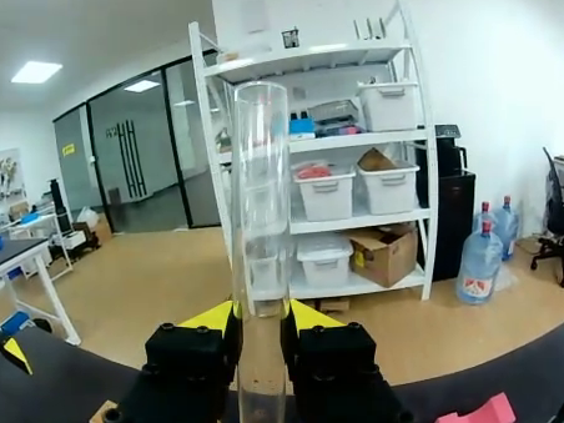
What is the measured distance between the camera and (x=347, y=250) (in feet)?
4.625

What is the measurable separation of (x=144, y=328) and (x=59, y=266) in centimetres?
226.9

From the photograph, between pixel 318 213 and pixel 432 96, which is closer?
pixel 318 213

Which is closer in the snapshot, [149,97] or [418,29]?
[418,29]

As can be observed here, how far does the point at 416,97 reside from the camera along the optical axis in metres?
1.166

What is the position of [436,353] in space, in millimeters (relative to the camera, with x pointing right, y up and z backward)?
(759, -693, -988)

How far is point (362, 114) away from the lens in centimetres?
135.1

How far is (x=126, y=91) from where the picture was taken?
303.2 centimetres

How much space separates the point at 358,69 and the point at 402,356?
67.15 inches

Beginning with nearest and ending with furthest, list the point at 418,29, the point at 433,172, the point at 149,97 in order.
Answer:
the point at 433,172 < the point at 418,29 < the point at 149,97

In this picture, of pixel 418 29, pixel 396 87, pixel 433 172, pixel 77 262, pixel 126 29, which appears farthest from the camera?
pixel 77 262

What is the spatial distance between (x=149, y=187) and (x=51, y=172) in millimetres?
2346

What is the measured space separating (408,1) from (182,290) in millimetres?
2842

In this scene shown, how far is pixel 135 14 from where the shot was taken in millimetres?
1854

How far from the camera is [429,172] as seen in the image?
1.194 m

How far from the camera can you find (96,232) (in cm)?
316.6

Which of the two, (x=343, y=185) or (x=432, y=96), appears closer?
(x=343, y=185)

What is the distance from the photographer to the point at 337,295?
145.1 cm

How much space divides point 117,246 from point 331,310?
300.9cm

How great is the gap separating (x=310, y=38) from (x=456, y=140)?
4.107 ft

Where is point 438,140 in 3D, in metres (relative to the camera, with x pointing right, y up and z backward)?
(1.037, 0.461, -1.475)

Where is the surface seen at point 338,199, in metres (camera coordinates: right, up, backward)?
(0.281, 0.061, -1.289)

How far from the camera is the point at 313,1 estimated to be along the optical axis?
1.389 meters
